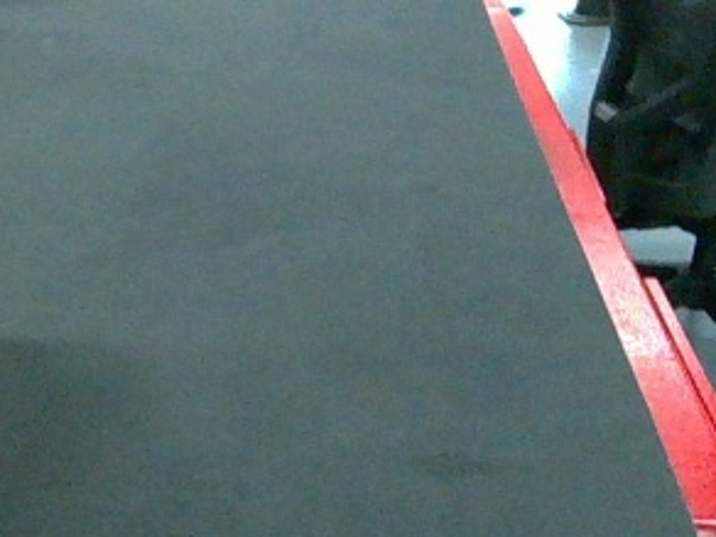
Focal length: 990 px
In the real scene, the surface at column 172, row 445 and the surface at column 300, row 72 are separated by 60 cm, point to point.
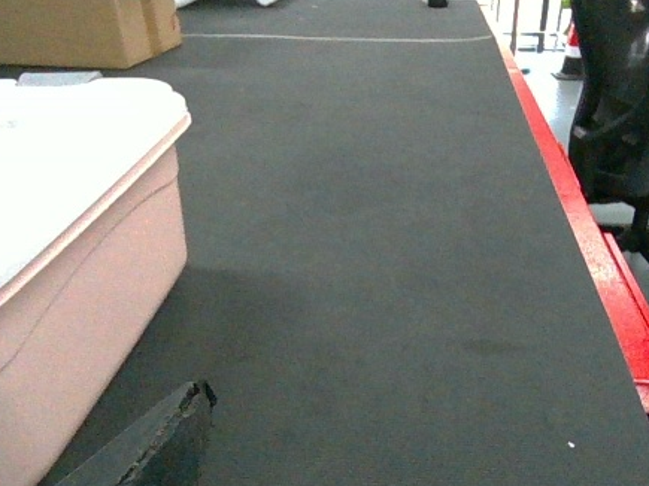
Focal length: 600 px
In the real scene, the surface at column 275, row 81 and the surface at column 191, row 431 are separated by 108 cm, point to point.
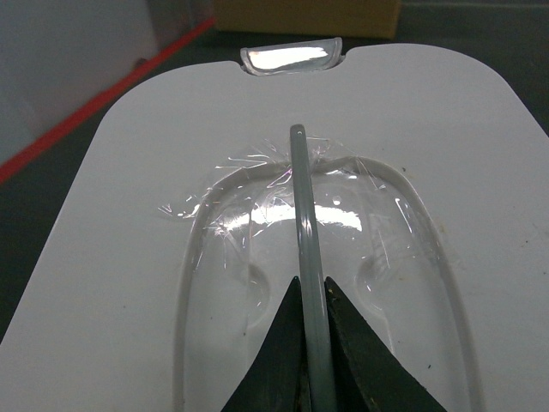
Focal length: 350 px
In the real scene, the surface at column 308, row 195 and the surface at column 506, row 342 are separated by 8 cm, point to point.
